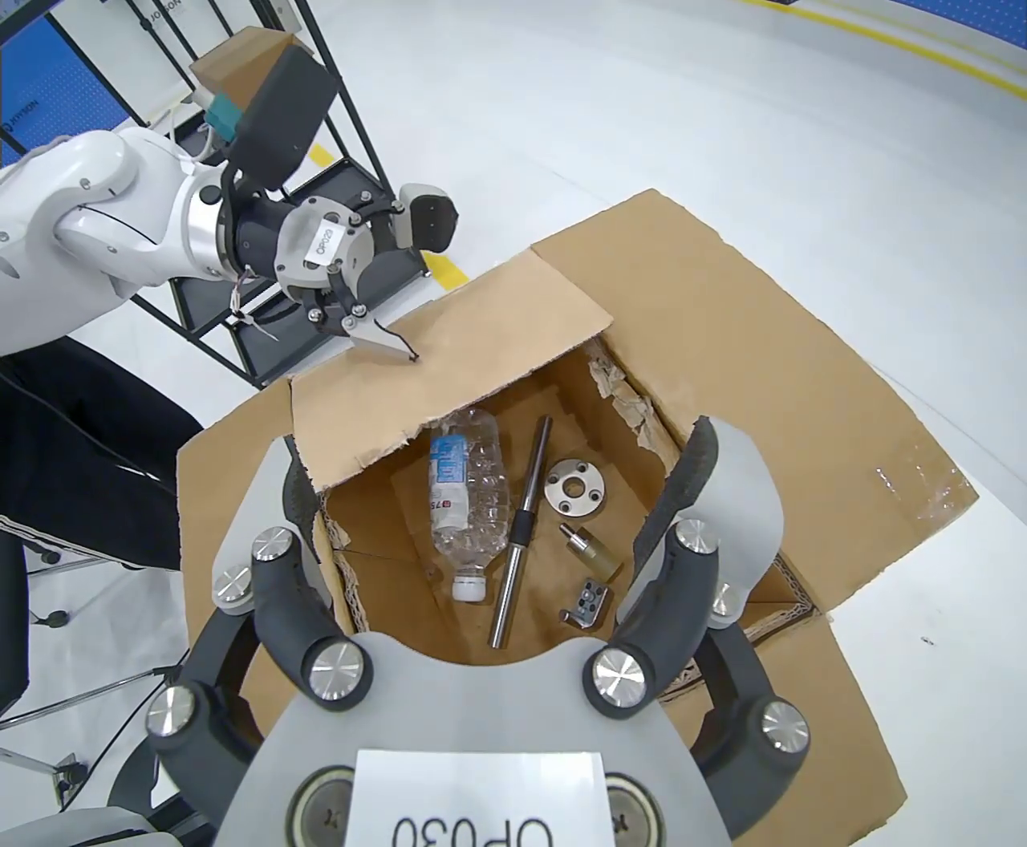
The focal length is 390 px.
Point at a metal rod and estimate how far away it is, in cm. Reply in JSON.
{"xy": [522, 530], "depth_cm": 36.1}
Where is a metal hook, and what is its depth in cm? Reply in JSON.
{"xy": [590, 601], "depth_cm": 32.6}
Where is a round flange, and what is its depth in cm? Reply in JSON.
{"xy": [575, 485], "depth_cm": 37.6}
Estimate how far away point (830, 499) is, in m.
0.20
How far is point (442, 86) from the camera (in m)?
2.15
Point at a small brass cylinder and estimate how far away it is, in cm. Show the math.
Location: (594, 549)
Endpoints: (563, 522), (614, 577)
Size in pixels = √((614 - 563)² + (577 - 522)²) = 75 px
True size ≈ 6.5 cm
Depth = focal length × true size / size in pixels = 390 × 6.5 / 75 = 33.8 cm
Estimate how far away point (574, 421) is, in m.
0.41
